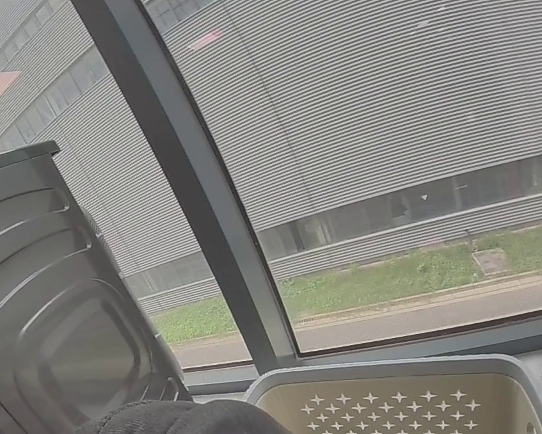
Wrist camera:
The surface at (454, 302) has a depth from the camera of 80.8 centimetres.
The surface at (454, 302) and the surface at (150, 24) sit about 95.8 centimetres from each other.
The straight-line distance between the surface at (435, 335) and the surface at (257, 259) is 51.7 centimetres.
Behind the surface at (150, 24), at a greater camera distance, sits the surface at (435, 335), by 14.1 centimetres.
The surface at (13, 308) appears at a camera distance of 36.3 centimetres.
